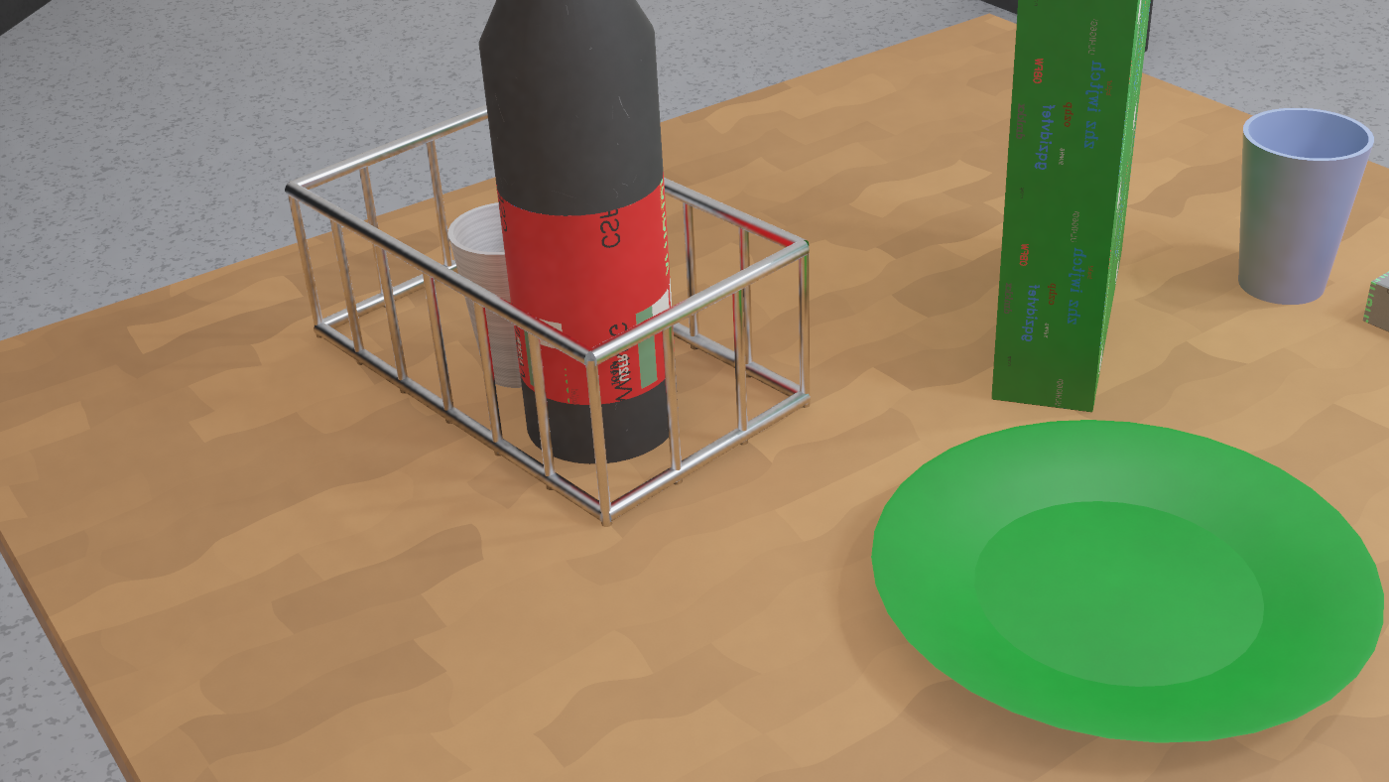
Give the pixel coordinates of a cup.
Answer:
(1297, 199)

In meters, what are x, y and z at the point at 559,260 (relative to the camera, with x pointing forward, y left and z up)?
(0.834, 0.070, 0.067)

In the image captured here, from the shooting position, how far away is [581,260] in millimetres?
833

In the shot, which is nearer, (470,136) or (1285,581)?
(1285,581)

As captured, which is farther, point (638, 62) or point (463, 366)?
point (463, 366)

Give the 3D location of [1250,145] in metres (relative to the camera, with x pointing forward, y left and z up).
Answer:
(0.971, -0.332, 0.147)

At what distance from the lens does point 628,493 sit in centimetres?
86.4

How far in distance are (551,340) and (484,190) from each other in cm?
40.8

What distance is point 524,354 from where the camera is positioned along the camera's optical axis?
88.8 centimetres

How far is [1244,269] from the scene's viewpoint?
102.0cm

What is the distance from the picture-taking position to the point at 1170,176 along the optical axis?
45.83 inches

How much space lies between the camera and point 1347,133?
991mm

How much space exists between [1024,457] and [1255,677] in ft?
0.596

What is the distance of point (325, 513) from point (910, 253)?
0.432 metres

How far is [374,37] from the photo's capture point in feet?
11.514

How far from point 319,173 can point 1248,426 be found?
56.2cm

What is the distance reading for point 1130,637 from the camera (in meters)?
0.764

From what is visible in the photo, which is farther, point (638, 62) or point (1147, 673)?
point (638, 62)
